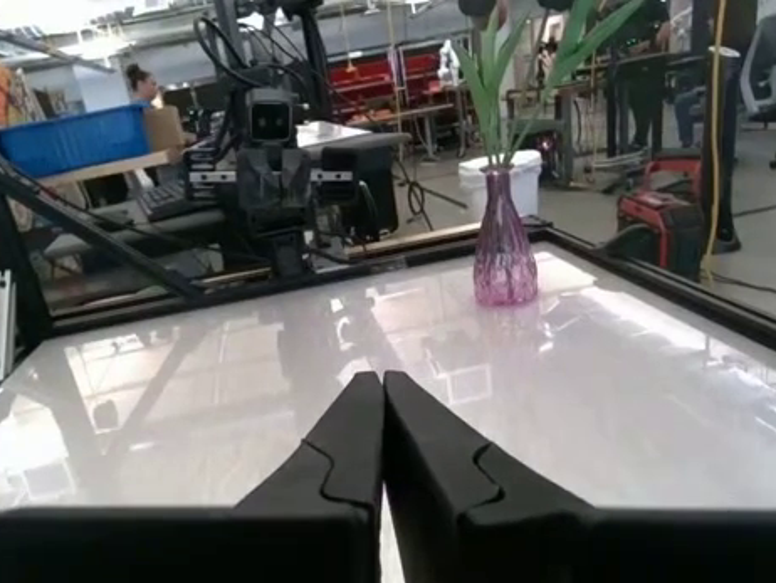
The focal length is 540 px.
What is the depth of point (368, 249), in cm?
82.4
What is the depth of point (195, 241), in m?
1.083
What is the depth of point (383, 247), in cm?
82.3
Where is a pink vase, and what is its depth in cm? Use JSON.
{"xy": [504, 266], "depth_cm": 58.3}
